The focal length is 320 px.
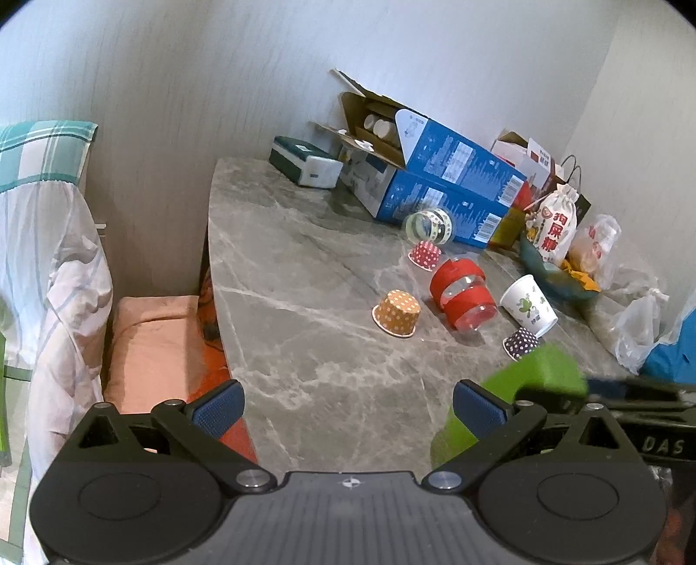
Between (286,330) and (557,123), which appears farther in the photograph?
(557,123)

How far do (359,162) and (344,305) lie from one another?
0.404m

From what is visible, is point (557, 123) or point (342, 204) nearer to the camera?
point (342, 204)

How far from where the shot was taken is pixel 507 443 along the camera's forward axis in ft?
0.223

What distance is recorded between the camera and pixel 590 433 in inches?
2.79

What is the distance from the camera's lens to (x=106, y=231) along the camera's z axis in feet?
1.916

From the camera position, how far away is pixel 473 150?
512mm

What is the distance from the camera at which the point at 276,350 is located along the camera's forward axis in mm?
252

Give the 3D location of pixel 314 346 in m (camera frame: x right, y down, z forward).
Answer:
(-0.029, 0.033, 0.271)

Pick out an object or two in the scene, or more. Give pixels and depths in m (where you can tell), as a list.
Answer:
- grey marble table (313, 348): 0.269 m
- red dotted cup (425, 254): 0.469 m
- orange dotted paper cup (397, 313): 0.314 m
- white paper cup (529, 306): 0.425 m
- red-banded clear jar (463, 294)
- purple dotted cup (521, 343): 0.367 m

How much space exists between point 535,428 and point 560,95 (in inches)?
48.87

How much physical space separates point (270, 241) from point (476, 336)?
11.01 inches

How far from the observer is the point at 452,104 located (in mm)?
704

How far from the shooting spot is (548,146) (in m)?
0.907

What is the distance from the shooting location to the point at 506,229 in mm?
738

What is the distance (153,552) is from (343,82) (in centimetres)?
76.7

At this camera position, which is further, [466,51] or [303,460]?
[466,51]

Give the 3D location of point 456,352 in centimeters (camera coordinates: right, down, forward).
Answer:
(11.7, 4.9, 33.8)
